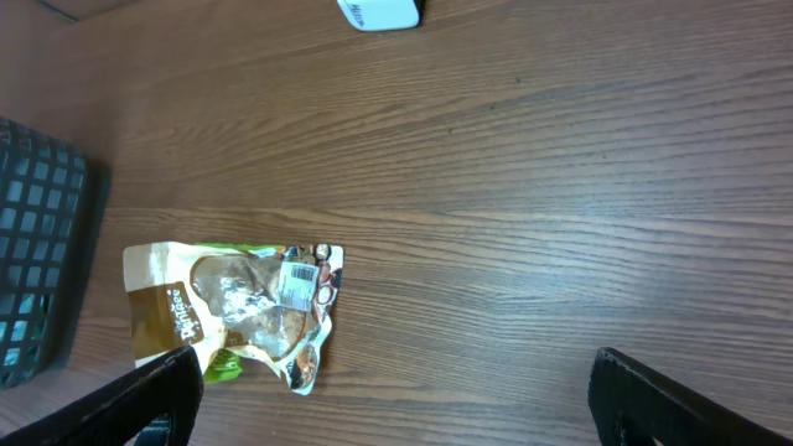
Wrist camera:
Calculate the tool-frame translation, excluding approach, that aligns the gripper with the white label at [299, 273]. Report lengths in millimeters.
left: 103 millimeters and down: 161 millimeters
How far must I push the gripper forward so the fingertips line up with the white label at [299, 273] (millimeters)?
about 300 millimeters
